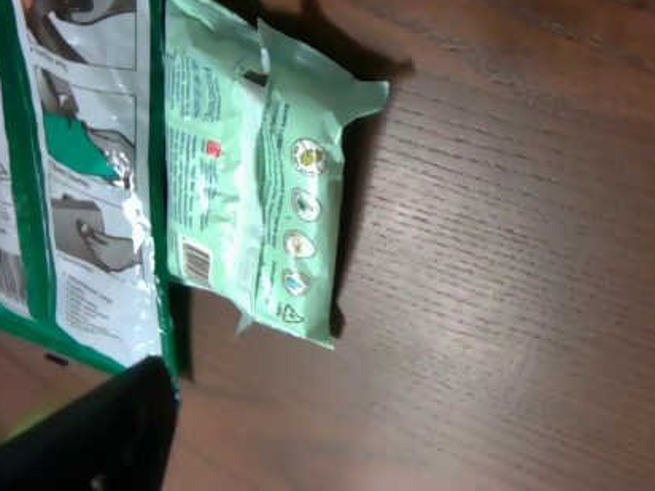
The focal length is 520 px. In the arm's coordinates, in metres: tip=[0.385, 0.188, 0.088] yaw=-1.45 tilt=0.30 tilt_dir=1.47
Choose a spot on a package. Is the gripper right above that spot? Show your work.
Package: at (264, 100)
Spot straight below the gripper: (488, 206)
Gap right in the image ≈ -0.068 m
Gap up in the image ≈ 0.038 m
Image right, in the arm's axes = (cos(yaw), sin(yaw)) = (cos(-1.45), sin(-1.45)) = (0.121, -0.993)
Image up, in the arm's axes = (-sin(yaw), cos(yaw)) = (0.993, 0.121)
Move = gap right × image right + gap up × image up = -0.068 × (0.121, -0.993) + 0.038 × (0.993, 0.121) = (0.030, 0.072) m
New position = tip + move = (0.385, 0.188) + (0.030, 0.072) = (0.415, 0.260) m
Length of the move = √(0.030² + 0.072²) = 0.078 m
Lined up (within 0.02 m)? 0.078 ≥ 0.02, so no
